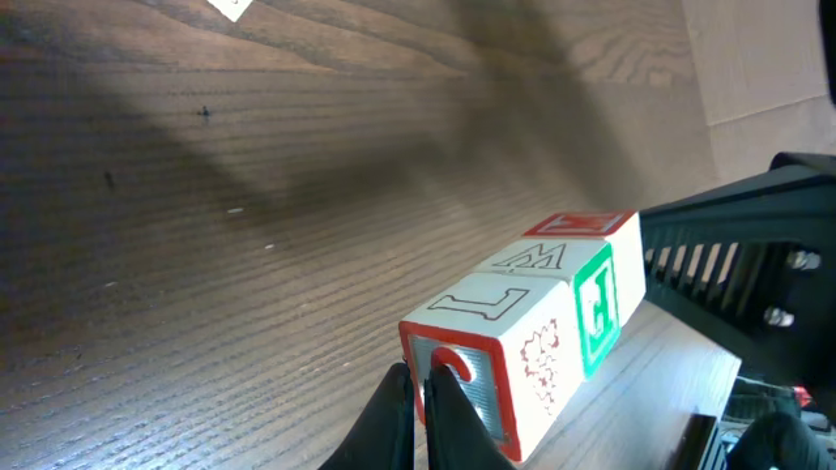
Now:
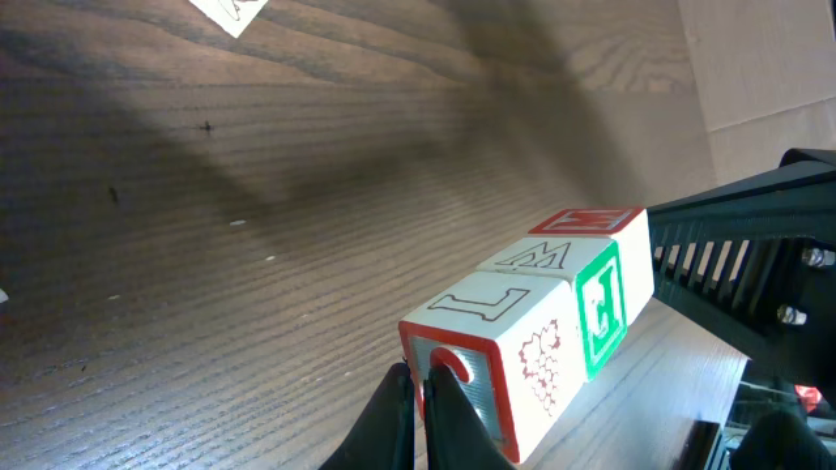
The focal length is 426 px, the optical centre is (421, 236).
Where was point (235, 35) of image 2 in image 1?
[234, 19]
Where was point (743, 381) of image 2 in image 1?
[740, 376]
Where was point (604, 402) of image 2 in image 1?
[601, 395]
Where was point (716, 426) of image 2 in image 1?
[712, 419]
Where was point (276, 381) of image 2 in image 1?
[274, 371]
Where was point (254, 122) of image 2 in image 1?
[252, 108]
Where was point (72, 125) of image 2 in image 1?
[66, 109]
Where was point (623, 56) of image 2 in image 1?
[625, 49]
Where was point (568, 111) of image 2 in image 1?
[569, 103]
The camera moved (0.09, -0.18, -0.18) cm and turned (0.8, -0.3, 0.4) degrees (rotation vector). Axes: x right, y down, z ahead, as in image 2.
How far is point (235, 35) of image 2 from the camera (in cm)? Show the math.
Match in image 1: (234, 19)
Lens distortion: small
Corrected for the turn = (234, 19) rotated by (-0.8, 0.3, -0.4) degrees = (236, 28)
Disparity in y = 28 - 35 = -7 px, too small to triangulate
Depth: about 16.2 cm
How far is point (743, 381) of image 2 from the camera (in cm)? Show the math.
Match in image 1: (740, 376)
Lens distortion: small
Corrected for the turn = (740, 376) rotated by (-0.8, 0.3, -0.4) degrees = (746, 381)
Disparity in x = 746 - 743 = 3 px, too small to triangulate
Depth: about 67.9 cm
